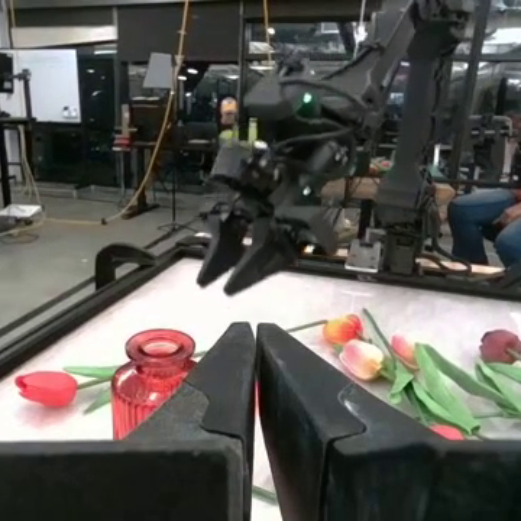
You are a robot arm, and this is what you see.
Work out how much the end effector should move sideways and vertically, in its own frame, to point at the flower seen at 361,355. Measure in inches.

right by 5.4, then down by 7.2

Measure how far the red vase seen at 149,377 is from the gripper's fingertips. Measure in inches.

5.0

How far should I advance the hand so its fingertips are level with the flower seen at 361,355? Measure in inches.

12.0

